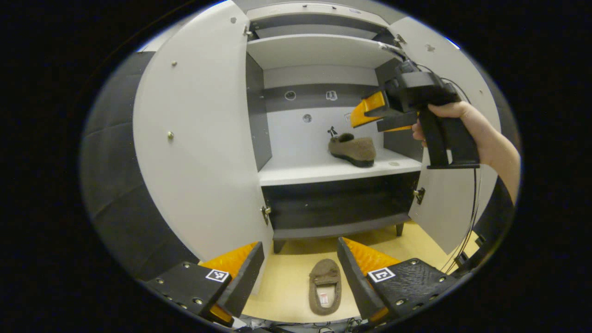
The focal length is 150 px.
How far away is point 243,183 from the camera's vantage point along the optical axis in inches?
10.56

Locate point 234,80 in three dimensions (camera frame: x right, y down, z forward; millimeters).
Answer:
(-120, -193, 221)

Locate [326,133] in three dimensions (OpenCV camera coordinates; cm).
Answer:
(11.7, -15.3, 54.8)

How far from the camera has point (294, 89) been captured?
1.630ft

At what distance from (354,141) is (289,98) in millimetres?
327

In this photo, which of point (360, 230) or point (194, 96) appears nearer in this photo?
point (194, 96)

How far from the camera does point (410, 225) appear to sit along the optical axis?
1.344 ft

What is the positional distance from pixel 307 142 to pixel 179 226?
525 mm

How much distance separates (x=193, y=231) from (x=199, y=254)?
33 mm

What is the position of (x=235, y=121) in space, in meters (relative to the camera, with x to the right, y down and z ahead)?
(-0.111, -0.097, 0.241)

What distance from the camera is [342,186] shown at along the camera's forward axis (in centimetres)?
59.6

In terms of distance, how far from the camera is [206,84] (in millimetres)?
141

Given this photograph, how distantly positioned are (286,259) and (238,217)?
34.0cm

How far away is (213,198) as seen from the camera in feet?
0.554

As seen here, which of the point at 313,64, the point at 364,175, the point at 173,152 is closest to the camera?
the point at 173,152

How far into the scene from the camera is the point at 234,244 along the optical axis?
19.5 centimetres

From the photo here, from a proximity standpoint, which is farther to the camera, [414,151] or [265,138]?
[265,138]

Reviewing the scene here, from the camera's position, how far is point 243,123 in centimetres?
27.3

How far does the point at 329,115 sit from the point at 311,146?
0.516ft

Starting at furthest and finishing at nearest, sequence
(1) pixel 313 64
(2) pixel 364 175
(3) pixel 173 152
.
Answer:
1. (1) pixel 313 64
2. (2) pixel 364 175
3. (3) pixel 173 152

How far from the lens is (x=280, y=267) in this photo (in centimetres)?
39.0

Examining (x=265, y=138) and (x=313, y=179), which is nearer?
(x=313, y=179)

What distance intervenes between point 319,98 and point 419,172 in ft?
1.516
